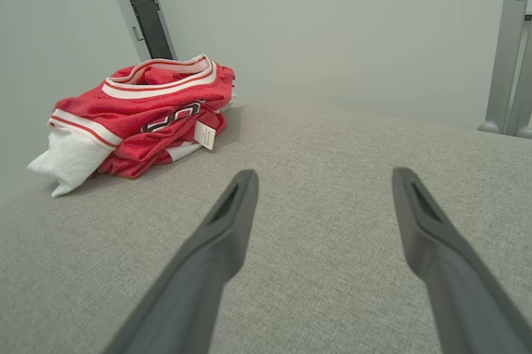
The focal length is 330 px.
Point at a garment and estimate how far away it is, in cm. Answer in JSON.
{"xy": [121, 127], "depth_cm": 36.0}
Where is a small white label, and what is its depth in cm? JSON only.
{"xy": [206, 134], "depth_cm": 39.6}
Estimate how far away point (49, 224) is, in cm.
33.5
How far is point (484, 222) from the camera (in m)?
0.253
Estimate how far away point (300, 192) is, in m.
0.312
